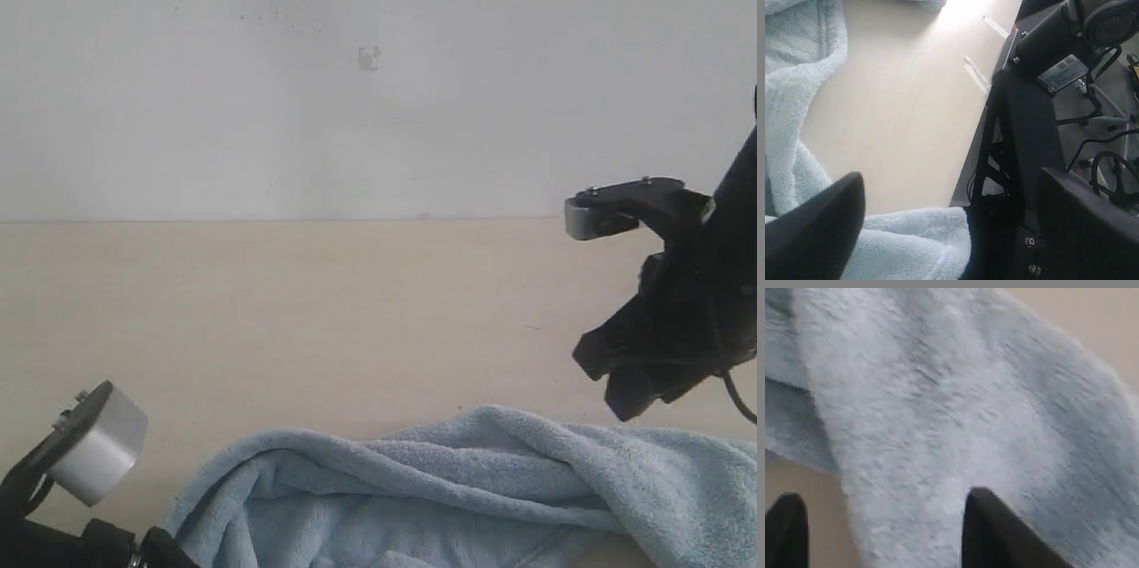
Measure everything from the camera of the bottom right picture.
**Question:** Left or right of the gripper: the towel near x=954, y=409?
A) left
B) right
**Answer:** B

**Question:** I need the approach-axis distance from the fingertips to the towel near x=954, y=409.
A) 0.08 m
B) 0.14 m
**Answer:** A

